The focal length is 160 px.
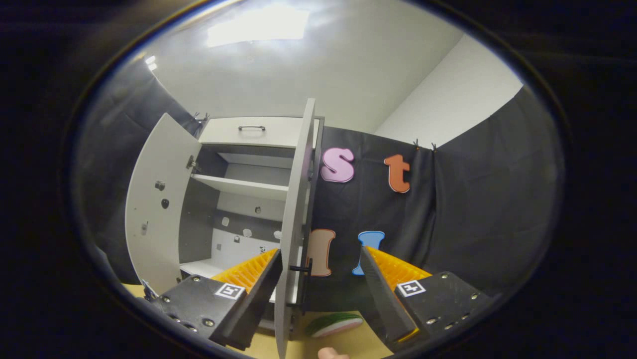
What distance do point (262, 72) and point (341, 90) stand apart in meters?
0.837

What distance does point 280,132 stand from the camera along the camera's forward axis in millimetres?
541

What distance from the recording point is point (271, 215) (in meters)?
0.769

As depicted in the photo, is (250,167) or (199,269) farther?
(250,167)

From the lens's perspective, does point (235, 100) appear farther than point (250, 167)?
Yes

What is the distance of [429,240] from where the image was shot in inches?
28.54

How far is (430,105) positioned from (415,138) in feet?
1.235

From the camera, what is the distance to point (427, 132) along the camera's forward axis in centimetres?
101.0

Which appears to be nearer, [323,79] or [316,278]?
[316,278]

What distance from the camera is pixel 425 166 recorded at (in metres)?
0.877

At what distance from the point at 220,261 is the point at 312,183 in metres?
0.735

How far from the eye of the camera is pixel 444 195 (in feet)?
2.444

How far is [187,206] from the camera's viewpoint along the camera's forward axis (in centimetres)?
49.1

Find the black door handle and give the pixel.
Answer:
(301, 269)

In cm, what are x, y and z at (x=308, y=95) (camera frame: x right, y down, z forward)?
(-11.5, -107.0, 149.6)

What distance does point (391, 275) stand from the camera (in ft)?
0.293

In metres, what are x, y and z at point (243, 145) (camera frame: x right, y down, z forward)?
(-0.280, -0.158, 0.529)

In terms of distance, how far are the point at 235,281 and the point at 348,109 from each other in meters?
1.948
